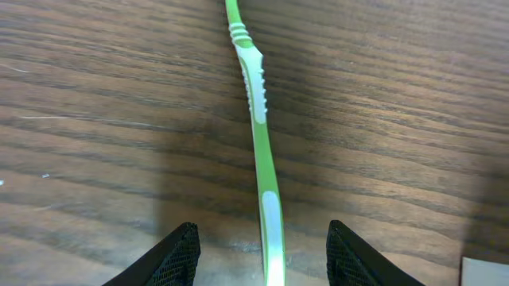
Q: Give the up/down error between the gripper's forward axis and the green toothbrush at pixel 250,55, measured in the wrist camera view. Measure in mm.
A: 56 up
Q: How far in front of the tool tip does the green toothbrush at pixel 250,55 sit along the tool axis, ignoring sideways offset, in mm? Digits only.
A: 60
